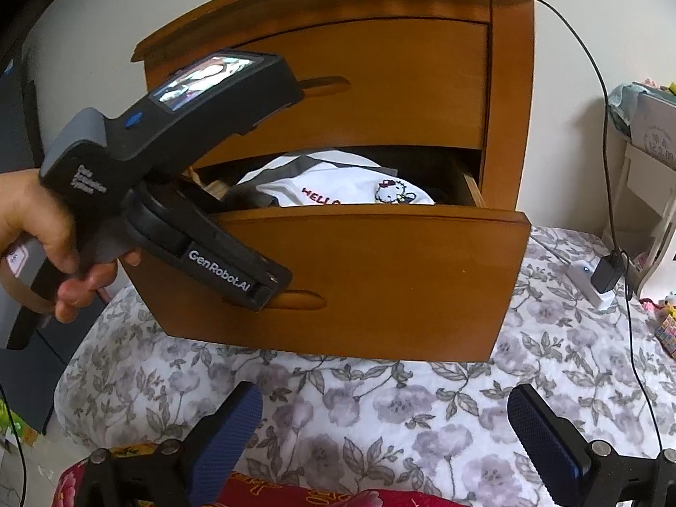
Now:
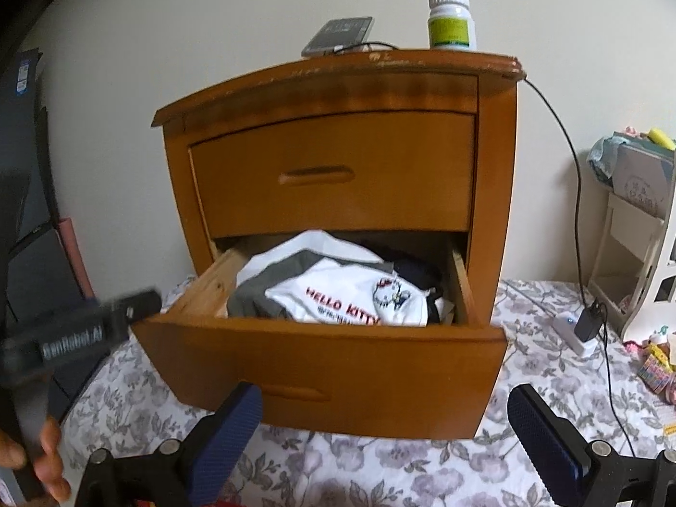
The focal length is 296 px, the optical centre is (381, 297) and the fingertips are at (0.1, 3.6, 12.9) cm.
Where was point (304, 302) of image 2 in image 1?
[299, 198]
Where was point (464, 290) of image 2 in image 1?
[477, 201]
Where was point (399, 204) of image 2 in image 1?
[403, 115]
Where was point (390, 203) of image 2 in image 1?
[393, 113]
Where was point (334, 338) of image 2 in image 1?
[331, 216]
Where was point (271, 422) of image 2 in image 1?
[258, 346]
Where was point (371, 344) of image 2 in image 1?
[373, 223]
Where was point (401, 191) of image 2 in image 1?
[405, 100]
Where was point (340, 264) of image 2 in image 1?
[340, 166]
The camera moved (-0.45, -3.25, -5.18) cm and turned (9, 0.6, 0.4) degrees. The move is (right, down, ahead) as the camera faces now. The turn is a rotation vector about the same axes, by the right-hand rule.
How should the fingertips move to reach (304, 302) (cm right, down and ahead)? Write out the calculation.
In image 1: (299, 198)
Lens distortion: too large to triangulate
Estimated depth ≈ 27.7 cm
Right of the camera ≈ -7.4 cm
Down from the camera ≈ 0.5 cm
From the fingertips = (right, down, depth) − fingertips = (-7.4, 0.5, 27.7) − (0.1, 3.6, 12.9) = (-7.5, -3.1, 14.8) cm
Would the fingertips close on that exact spot? no
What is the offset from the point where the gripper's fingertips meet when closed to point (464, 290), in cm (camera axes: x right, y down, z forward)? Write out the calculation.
In image 1: (477, 201)
Lens distortion: too large to triangulate
Estimated depth ≈ 31.7 cm
Right of the camera ≈ 9.1 cm
Down from the camera ≈ -0.8 cm
From the fingertips = (right, down, depth) − fingertips = (9.1, -0.8, 31.7) − (0.1, 3.6, 12.9) = (9.0, -4.4, 18.8) cm
Would the fingertips close on that exact spot? no
